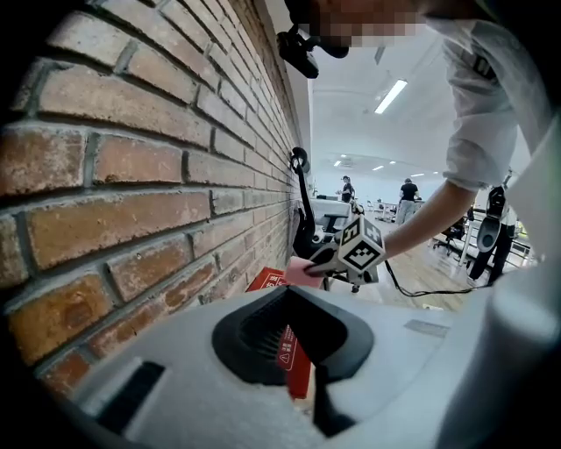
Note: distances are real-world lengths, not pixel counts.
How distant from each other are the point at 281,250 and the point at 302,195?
410 mm

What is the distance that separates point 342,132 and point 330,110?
719 mm

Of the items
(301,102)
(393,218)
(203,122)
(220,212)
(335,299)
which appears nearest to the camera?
(335,299)

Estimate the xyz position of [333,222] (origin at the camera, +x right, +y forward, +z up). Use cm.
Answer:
(54.4, 133.1, 0.5)

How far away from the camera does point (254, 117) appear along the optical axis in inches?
13.32

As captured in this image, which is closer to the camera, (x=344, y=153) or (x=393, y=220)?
(x=344, y=153)

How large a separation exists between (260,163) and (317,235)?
0.790m

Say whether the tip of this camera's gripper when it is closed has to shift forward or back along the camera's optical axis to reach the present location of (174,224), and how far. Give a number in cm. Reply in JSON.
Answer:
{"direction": "forward", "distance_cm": 4.3}

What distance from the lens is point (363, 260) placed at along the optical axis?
0.221m

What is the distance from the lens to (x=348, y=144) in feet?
11.188

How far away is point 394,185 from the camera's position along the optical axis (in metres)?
4.225

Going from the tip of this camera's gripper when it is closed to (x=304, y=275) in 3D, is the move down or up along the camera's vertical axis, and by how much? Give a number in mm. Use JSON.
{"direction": "down", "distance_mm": 90}

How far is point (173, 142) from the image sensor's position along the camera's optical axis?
0.130 metres

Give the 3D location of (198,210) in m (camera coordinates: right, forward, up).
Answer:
(-0.136, 0.195, 0.021)

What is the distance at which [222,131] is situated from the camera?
218mm

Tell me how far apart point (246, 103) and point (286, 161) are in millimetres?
599

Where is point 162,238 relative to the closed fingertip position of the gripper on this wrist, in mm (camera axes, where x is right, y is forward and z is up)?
(-160, 24, 33)

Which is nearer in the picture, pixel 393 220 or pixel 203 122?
pixel 203 122

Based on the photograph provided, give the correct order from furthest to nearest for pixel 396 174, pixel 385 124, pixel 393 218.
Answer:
pixel 393 218 > pixel 396 174 > pixel 385 124

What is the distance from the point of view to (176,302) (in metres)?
0.149

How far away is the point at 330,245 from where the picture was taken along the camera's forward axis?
0.329 metres

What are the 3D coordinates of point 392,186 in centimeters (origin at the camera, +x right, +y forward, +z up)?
(443.1, 427.9, 146.6)

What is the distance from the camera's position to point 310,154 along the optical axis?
6.633ft

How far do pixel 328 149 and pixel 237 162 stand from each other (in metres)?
4.287

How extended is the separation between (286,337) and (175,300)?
226 millimetres

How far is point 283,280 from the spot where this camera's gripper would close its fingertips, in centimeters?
34.2
